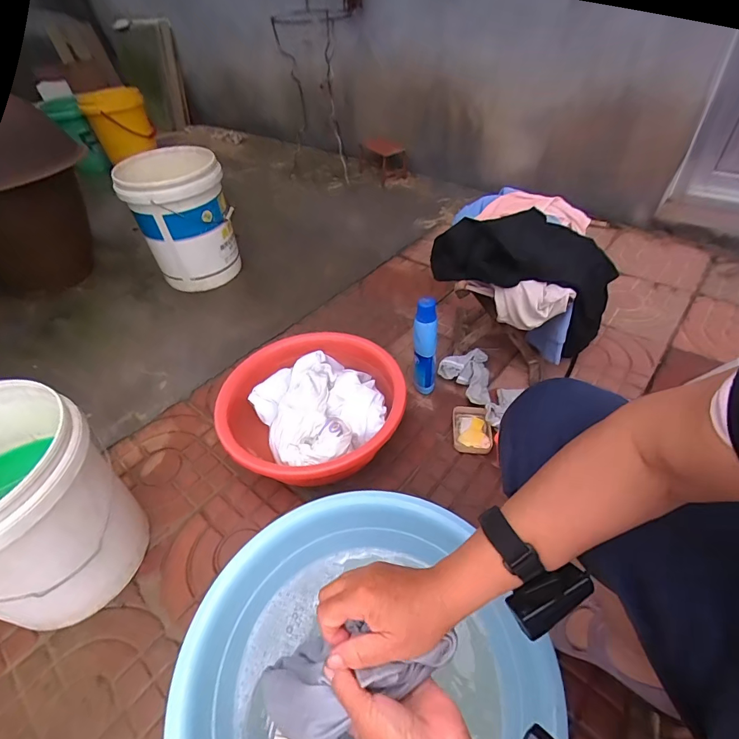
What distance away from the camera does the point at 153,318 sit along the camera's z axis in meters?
1.279

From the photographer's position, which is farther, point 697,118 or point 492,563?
point 697,118

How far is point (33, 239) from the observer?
48.63 inches

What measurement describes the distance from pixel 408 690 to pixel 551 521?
7.14 inches

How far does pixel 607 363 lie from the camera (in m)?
1.047

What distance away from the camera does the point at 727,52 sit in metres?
1.154

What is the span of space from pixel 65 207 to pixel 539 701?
162.6 cm

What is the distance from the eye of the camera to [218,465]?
89.5cm

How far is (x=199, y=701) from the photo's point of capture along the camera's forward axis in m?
0.492

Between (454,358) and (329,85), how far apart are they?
142.1 cm

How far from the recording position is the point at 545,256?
842 mm

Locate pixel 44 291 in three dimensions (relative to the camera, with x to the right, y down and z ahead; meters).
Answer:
(-1.025, -0.246, 1.312)

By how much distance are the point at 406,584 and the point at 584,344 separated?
848mm

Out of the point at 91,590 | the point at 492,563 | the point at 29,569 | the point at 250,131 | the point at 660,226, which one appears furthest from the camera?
the point at 250,131

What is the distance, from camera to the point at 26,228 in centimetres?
121.5

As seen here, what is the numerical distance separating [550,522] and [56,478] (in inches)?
24.01

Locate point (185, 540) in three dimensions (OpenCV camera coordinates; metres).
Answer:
(-0.348, 0.323, 0.786)

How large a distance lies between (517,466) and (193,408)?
2.743ft

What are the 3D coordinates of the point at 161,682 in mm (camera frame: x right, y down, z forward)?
(-315, 473, 629)

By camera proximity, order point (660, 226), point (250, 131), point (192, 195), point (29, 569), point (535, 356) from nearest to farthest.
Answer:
point (29, 569)
point (535, 356)
point (192, 195)
point (660, 226)
point (250, 131)

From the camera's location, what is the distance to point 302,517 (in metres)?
0.626

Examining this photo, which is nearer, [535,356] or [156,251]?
[535,356]
